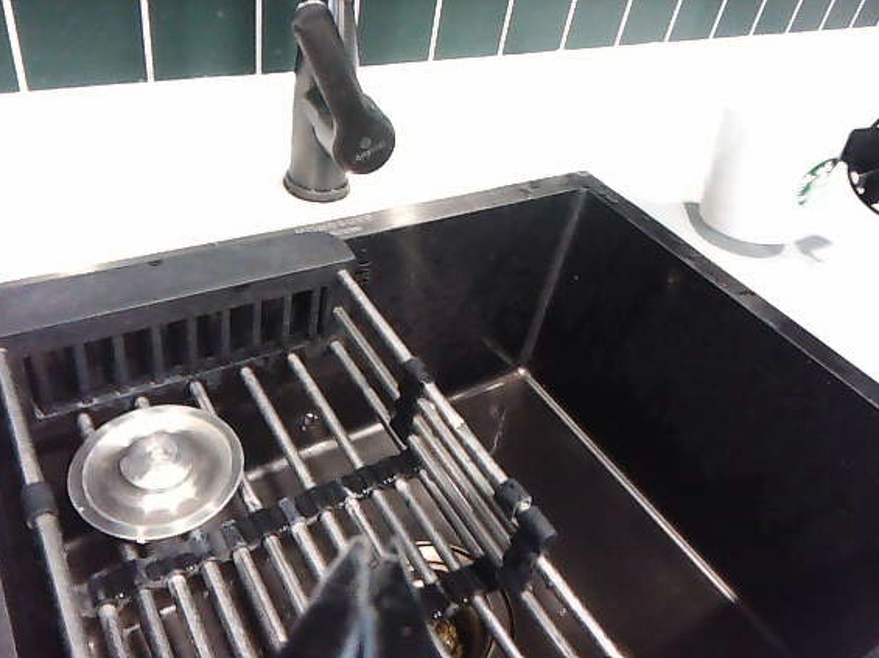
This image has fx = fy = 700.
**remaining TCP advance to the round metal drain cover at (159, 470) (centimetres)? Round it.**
21

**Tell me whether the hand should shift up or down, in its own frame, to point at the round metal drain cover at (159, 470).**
down

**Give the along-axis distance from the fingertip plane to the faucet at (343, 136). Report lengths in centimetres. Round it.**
35

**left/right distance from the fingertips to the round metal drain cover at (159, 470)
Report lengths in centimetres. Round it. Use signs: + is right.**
-14

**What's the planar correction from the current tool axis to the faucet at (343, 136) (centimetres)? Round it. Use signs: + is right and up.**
[-5, -5]

